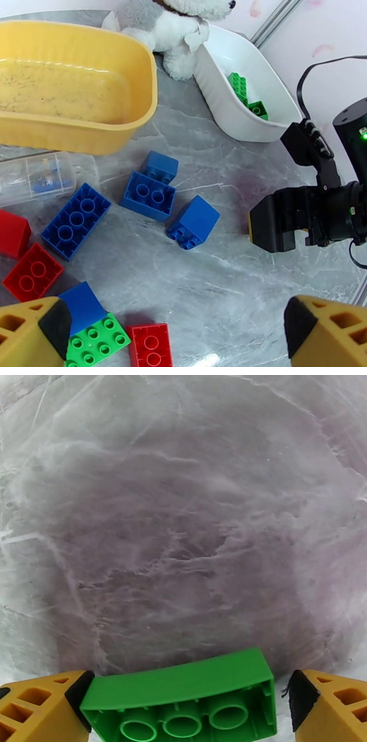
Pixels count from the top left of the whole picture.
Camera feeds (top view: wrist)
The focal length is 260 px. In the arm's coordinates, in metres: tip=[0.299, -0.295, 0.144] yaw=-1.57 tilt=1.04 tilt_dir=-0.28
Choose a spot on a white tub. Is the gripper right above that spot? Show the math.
White tub: pixel (228, 117)
Where the gripper would land: (113, 311)
Error right in the picture ≈ 0.120 m
Error up in the picture ≈ 0.245 m
Picture right, in the arm's axes = (cos(yaw), sin(yaw)) = (cos(-1.57), sin(-1.57)) = (0.001, -1.000)
Picture up, in the arm's axes = (-sin(yaw), cos(yaw)) = (1.000, 0.001)
Move = error right × picture right + error up × picture up = 0.120 × (0.001, -1.000) + 0.245 × (1.000, 0.001) = (0.245, -0.120) m
Target = tip + move = (0.299, -0.295) + (0.245, -0.120) = (0.544, -0.415) m
Distance to move = √(0.245² + (-0.120)²) = 0.273 m
Lined up (within 0.02 m)? 0.273 ≥ 0.02, so no
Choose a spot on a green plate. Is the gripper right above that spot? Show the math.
Green plate: pixel (98, 341)
Where the gripper would land: (113, 311)
Error right in the picture ≈ -0.017 m
Error up in the picture ≈ -0.028 m
Picture right, in the arm's axes = (cos(yaw), sin(yaw)) = (cos(-1.57), sin(-1.57)) = (0.001, -1.000)
Picture up, in the arm's axes = (-sin(yaw), cos(yaw)) = (1.000, 0.001)
Move = error right × picture right + error up × picture up = -0.017 × (0.001, -1.000) + (-0.028) × (1.000, 0.001) = (-0.028, 0.017) m
Target = tip + move = (0.299, -0.295) + (-0.028, 0.017) = (0.271, -0.278) m
Distance to move = √((-0.028)² + 0.017²) = 0.033 m
Lined up (within 0.02 m)? 0.033 ≥ 0.02, so no
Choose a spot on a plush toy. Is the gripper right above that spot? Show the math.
Plush toy: pixel (168, 27)
Where the gripper would land: (113, 311)
Error right in the picture ≈ 0.002 m
Error up in the picture ≈ 0.310 m
Picture right, in the arm's axes = (cos(yaw), sin(yaw)) = (cos(-1.57), sin(-1.57)) = (0.001, -1.000)
Picture up, in the arm's axes = (-sin(yaw), cos(yaw)) = (1.000, 0.001)
Move = error right × picture right + error up × picture up = 0.002 × (0.001, -1.000) + 0.310 × (1.000, 0.001) = (0.310, -0.002) m
Target = tip + move = (0.299, -0.295) + (0.310, -0.002) = (0.609, -0.297) m
Distance to move = √(0.310² + (-0.002)²) = 0.310 m
Lined up (within 0.02 m)? 0.310 ≥ 0.02, so no
